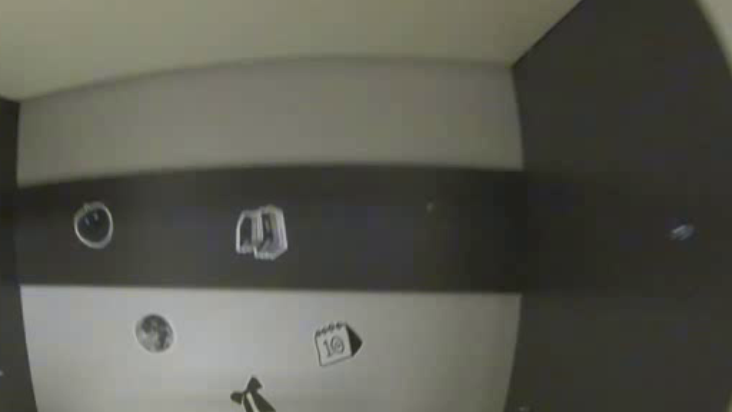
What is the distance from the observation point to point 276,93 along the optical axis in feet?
1.31

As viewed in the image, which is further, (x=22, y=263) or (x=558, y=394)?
(x=22, y=263)

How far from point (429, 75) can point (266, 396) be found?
0.36m

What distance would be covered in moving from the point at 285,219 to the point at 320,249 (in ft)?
0.14

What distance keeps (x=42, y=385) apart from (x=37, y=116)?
1.099 ft

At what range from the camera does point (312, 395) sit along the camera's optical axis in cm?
37.3

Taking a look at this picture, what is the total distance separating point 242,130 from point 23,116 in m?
0.25

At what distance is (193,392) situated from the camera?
36.7 centimetres

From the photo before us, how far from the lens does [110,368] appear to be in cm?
36.3

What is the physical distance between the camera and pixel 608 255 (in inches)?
9.75

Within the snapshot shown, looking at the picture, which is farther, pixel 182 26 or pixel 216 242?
pixel 216 242

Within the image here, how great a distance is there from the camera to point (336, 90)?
1.319 feet

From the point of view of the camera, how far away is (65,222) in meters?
0.37

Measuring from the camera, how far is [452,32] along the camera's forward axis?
0.35 meters

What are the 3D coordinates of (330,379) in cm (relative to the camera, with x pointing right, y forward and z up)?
(-2.6, 37.5, -17.2)

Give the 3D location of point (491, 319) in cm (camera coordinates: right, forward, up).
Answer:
(11.5, 38.7, -10.7)

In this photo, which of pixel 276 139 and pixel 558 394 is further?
pixel 276 139

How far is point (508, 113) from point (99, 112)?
38.6cm

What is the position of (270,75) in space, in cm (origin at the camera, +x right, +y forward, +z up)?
(-7.9, 40.1, 13.9)

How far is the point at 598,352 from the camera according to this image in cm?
24.2

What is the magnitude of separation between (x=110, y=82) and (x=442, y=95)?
1.035 feet
